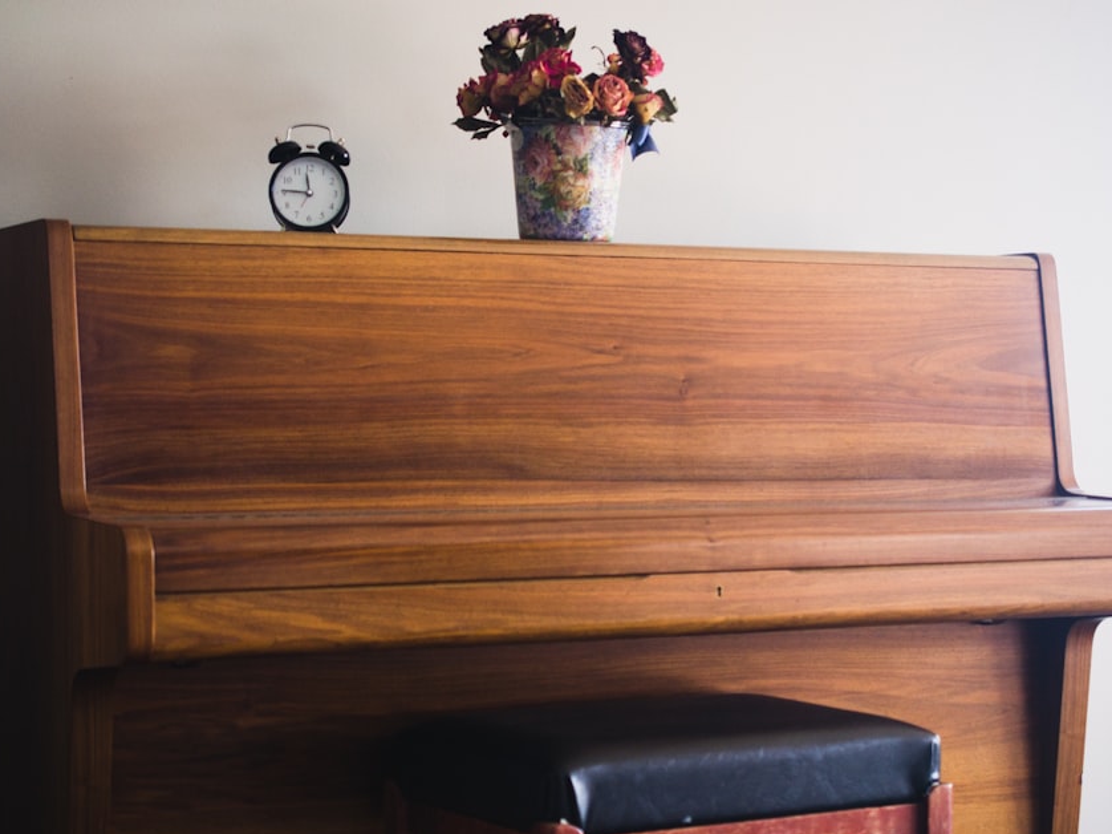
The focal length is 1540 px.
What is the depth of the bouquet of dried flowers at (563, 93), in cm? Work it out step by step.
Edge pixels: (459, 87), (677, 113)
Physical span ≈ 29.2 cm
Span in the image = √((677 - 459)² + (113 - 87)²) = 220 px
Depth = focal length · physical span / span in the image = 1540 · 29.2 / 220 = 204.4 cm
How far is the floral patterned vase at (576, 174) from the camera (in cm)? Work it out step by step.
Edge pixels: (568, 123), (568, 240)
Physical span ≈ 15.5 cm
Span in the image = 240 - 123 = 117 px
Depth = focal length · physical span / span in the image = 1540 · 15.5 / 117 = 204.0 cm
